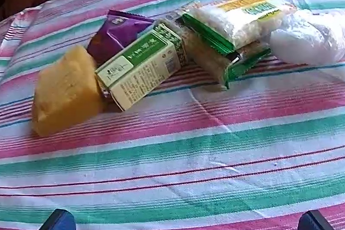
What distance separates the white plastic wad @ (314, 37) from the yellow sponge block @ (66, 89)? A string stretched from the white plastic wad @ (314, 37) to the yellow sponge block @ (66, 89) would measure 197 millimetres.
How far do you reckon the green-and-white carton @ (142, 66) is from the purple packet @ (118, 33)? A string stretched from the green-and-white carton @ (142, 66) to the purple packet @ (118, 33) would measure 59 millimetres.
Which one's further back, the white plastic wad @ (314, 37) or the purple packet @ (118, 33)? Between the white plastic wad @ (314, 37) and the purple packet @ (118, 33), the one lying at greater depth is the purple packet.
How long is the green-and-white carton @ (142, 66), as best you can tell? From one end to the other, the green-and-white carton @ (142, 66) is roughly 76 millimetres.
